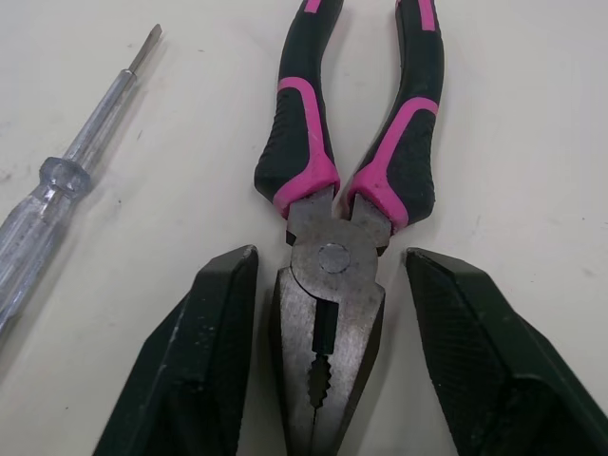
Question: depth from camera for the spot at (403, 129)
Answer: 10.3 cm

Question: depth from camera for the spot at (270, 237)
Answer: 10.3 cm

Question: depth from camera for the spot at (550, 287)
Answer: 9.9 cm

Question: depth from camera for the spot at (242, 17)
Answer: 13.7 cm

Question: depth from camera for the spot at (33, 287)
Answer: 9.3 cm

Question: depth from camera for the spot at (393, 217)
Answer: 9.4 cm

